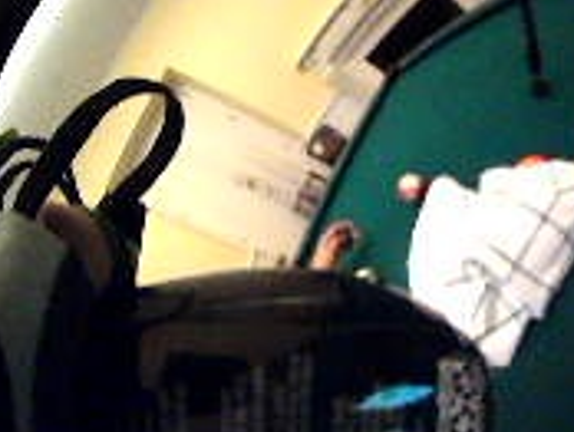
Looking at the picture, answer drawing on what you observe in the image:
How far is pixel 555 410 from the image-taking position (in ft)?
0.289

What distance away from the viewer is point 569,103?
0.173 metres

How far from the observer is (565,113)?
17.7 centimetres

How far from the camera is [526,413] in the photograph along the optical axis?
0.376 feet

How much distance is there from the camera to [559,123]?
0.186m

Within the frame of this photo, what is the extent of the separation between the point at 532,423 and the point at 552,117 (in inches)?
15.26

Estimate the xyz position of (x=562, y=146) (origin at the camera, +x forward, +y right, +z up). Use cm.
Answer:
(17.7, 32.4, 10.2)

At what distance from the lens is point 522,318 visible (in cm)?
15.3

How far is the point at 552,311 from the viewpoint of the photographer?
0.455ft

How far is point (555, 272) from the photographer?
13.6cm

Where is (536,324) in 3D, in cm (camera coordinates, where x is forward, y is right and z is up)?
(15.1, 24.4, -10.9)

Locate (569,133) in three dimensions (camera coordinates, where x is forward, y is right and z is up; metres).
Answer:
(0.170, 0.333, 0.121)

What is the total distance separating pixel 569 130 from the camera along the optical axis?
0.558ft
